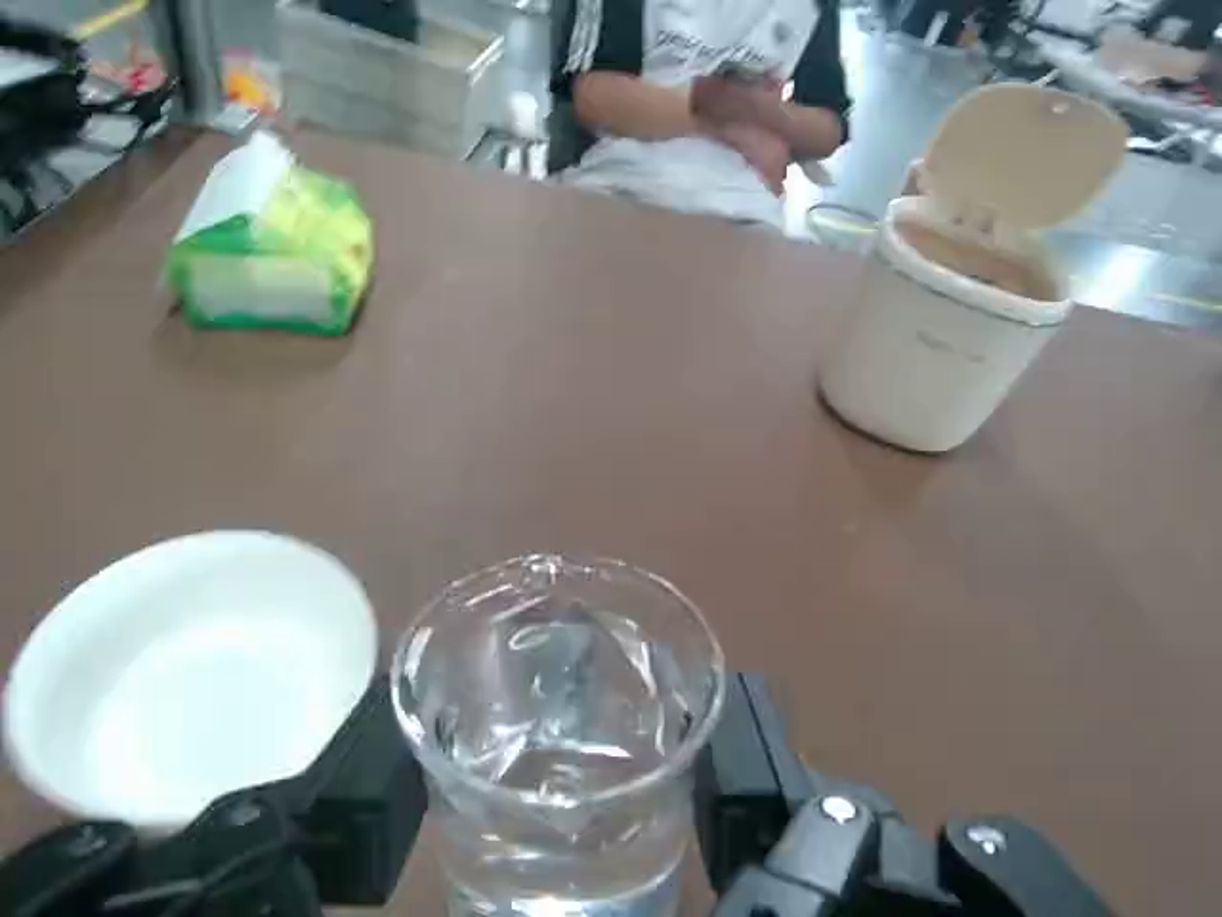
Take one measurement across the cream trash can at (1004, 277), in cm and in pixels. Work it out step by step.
True size ~ 12.5 cm
Edges: (881, 227), (1072, 305)
Apparent size = sqrt((1072 - 881)**2 + (305 - 227)**2) = 206 px
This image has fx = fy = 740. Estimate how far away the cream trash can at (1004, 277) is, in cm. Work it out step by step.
Depth = focal length * true size / apparent size = 740 * 12.5 / 206 = 44.9 cm
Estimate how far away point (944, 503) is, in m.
0.502
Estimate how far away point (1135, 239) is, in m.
2.345
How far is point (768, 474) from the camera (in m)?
0.485
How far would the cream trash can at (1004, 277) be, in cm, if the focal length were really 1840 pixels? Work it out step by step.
Depth = focal length * true size / apparent size = 1840 * 12.5 / 206 = 111.7 cm
